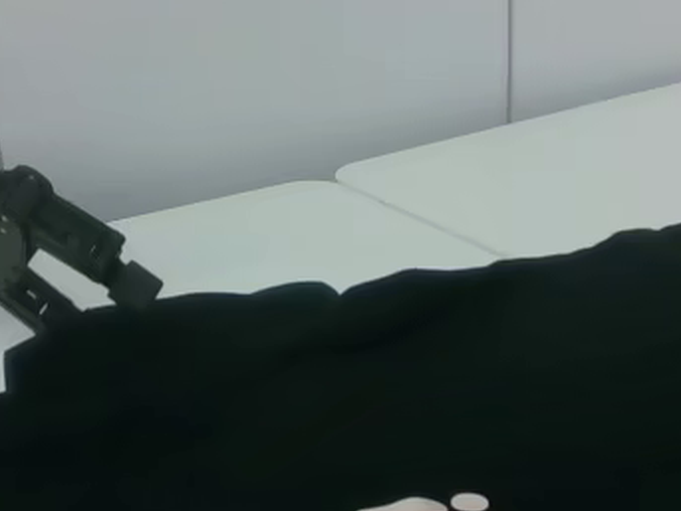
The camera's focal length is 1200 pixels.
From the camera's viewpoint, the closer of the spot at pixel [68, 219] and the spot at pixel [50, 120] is the spot at pixel [68, 219].
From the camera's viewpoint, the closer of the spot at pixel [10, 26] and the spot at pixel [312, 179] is the spot at pixel [10, 26].
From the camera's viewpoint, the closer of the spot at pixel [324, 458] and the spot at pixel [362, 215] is the spot at pixel [324, 458].
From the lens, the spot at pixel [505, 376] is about 21 in away.
